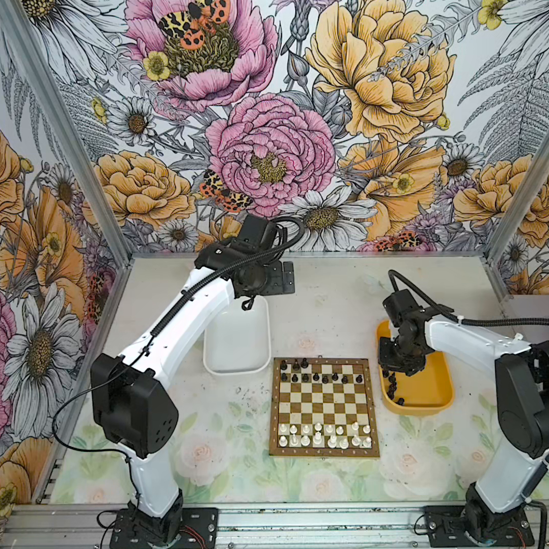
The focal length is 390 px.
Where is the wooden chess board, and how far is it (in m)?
(324, 407), 0.903 m
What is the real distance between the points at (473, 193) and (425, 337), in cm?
62.6
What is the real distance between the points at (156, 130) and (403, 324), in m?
0.76
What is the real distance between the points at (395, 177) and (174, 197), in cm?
63.3
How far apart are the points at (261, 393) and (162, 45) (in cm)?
81.5
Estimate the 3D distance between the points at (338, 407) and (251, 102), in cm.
75.2
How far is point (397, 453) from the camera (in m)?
0.85
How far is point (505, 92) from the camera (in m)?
0.91
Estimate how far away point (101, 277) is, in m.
1.15
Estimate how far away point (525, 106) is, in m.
0.94
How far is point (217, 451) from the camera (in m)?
0.85
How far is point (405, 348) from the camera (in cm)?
79.8
